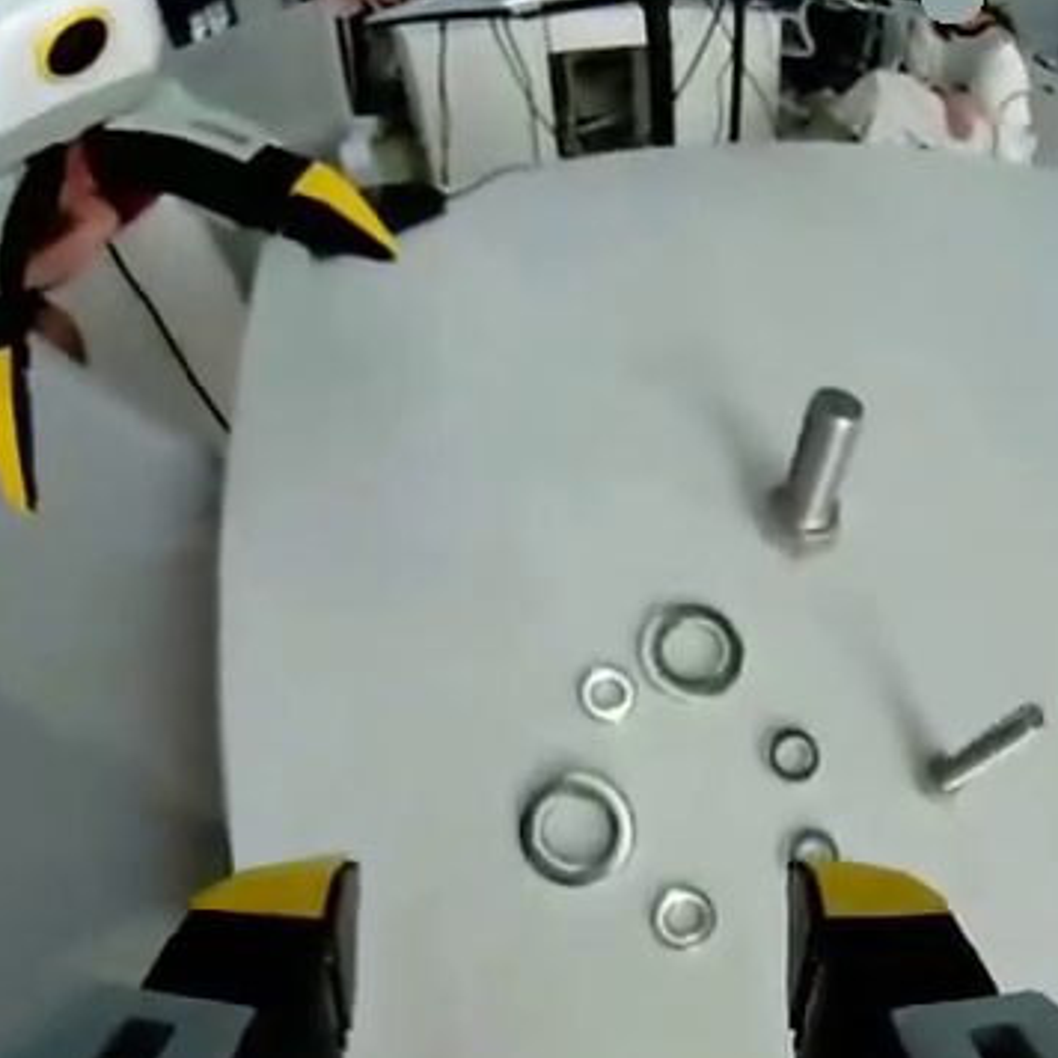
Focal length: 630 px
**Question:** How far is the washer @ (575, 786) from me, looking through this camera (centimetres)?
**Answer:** 19.1cm.

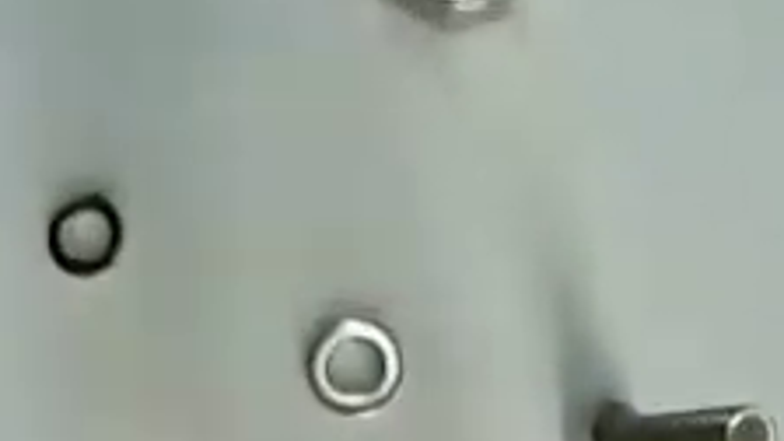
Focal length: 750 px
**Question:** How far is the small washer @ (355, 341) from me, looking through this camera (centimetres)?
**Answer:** 14.9cm.

